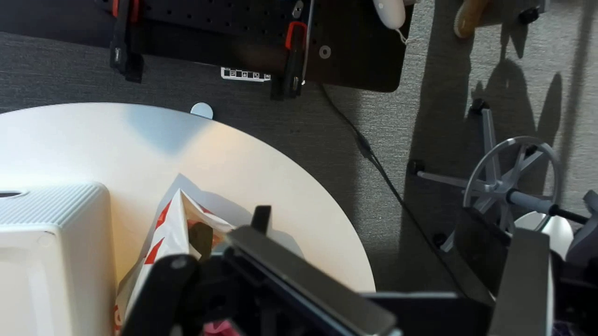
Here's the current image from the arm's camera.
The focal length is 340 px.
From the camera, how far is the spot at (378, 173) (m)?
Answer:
1.490 meters
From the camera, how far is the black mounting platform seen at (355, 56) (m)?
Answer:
0.545 meters
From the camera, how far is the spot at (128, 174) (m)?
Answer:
0.553 meters
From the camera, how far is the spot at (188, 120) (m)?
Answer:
0.558 meters
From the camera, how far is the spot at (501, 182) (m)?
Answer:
1.423 meters
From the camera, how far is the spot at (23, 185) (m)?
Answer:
0.517 meters
